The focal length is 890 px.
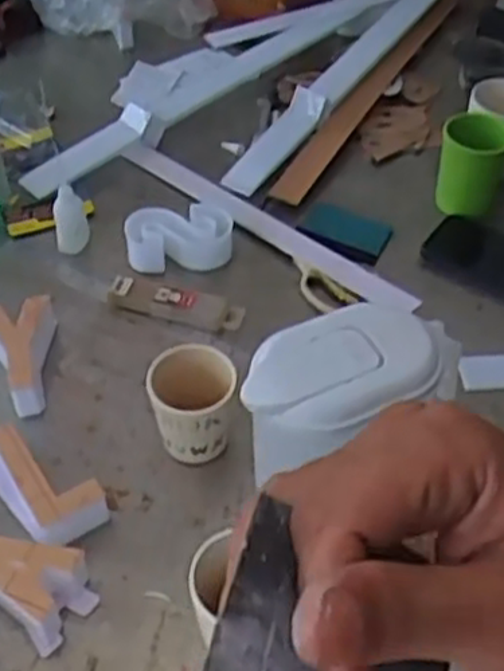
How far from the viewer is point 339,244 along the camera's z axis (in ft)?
3.297

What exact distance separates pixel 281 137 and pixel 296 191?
0.314ft

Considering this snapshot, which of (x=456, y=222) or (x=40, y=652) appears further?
(x=456, y=222)

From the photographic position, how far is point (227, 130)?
1199 mm

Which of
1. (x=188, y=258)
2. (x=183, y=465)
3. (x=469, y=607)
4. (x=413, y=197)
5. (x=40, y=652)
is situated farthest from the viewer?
(x=413, y=197)

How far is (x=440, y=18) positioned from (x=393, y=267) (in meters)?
0.511

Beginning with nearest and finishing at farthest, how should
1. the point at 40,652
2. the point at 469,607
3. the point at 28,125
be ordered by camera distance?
the point at 469,607 → the point at 40,652 → the point at 28,125

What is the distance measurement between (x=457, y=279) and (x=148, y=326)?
0.336 meters

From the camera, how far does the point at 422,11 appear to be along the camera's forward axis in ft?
4.186

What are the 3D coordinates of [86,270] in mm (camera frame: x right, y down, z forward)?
(-184, -73, 986)

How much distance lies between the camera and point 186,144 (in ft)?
3.827

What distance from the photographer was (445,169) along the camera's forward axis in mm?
965

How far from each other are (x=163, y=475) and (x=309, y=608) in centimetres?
61.2

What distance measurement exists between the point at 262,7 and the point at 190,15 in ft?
0.425

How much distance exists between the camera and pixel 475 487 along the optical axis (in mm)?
227

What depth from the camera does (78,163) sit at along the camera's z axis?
3.427 feet

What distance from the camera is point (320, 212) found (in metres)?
1.013

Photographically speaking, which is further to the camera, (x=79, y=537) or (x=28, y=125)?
(x=28, y=125)

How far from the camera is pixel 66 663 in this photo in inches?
26.98

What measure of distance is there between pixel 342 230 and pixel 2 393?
1.379 feet

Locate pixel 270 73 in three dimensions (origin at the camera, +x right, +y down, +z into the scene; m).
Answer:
(0.026, -0.364, 1.207)

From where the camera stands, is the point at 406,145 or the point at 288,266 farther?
the point at 406,145

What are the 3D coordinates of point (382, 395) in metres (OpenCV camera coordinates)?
(0.089, 0.041, 0.615)
